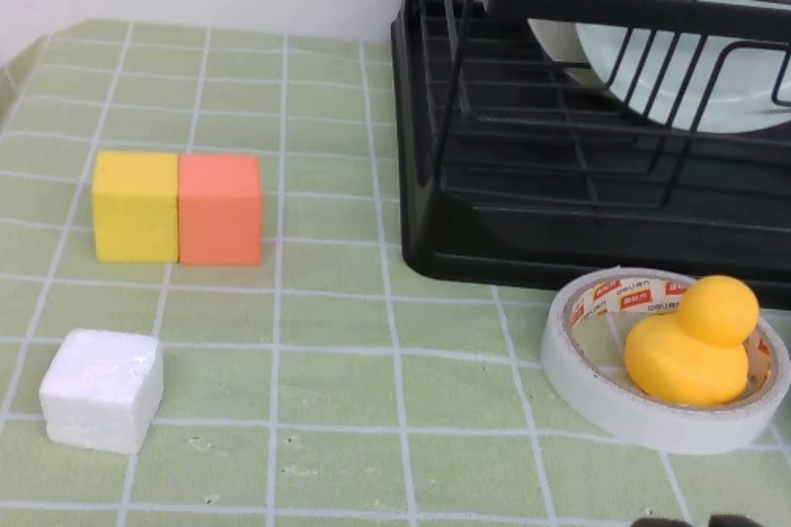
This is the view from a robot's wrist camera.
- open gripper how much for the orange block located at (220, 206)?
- 3.5 centimetres.
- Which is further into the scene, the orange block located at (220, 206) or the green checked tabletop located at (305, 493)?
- The orange block.
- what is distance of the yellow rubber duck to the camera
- 36.4 centimetres.
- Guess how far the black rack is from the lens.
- 44.9 centimetres.
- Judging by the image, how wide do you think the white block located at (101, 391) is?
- 4.2 centimetres.
